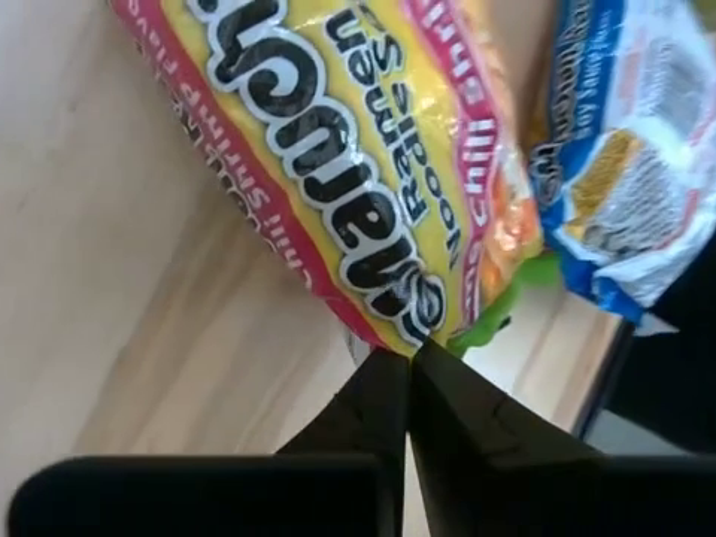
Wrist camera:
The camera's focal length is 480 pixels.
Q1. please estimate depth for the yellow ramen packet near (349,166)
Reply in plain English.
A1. Its depth is about 0.089 m.

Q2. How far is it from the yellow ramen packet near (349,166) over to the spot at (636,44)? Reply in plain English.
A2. Best guess: 0.146 m.

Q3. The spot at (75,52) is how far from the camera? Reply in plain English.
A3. About 0.114 m.

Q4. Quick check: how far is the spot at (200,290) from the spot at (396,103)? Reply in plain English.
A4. Looks like 0.078 m.

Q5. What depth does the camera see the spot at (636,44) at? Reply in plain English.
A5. 0.172 m, roughly.

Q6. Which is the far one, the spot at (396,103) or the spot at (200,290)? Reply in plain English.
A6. It's the spot at (200,290).

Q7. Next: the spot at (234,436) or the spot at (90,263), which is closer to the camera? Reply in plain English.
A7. Looks like the spot at (90,263).

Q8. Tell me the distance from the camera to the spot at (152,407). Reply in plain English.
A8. About 0.135 m.

